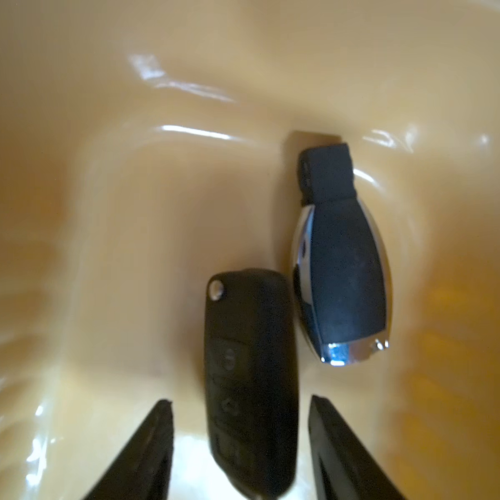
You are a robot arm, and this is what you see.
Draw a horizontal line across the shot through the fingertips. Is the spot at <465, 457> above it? No.
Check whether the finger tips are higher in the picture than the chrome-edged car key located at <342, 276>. No.
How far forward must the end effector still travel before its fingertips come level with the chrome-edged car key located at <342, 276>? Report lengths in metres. 0.023 m from the fingertips.
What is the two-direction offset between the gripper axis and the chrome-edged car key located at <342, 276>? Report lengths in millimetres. The gripper should go 37 mm to the right and 36 mm up.
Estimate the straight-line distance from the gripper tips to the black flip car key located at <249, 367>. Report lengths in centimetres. Approximately 2.2 cm.
